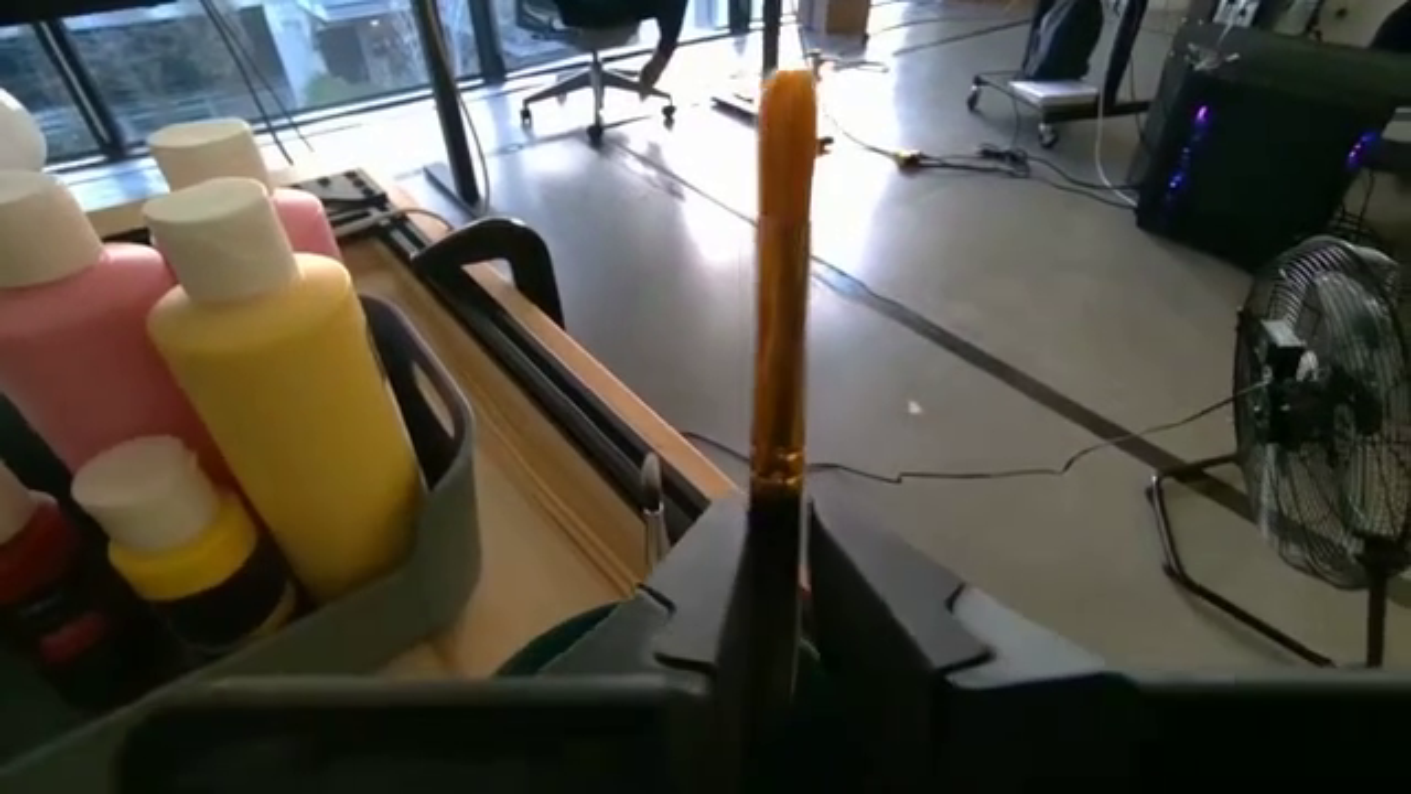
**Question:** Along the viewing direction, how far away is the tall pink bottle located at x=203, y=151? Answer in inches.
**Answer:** approximately 8.2 in

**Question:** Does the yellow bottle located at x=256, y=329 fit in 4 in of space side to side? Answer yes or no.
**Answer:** yes

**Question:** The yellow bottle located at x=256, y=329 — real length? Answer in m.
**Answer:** approximately 0.125 m

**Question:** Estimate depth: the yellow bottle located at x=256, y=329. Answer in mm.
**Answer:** approximately 180 mm

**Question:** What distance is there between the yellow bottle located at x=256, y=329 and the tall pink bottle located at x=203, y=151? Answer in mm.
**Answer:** approximately 70 mm

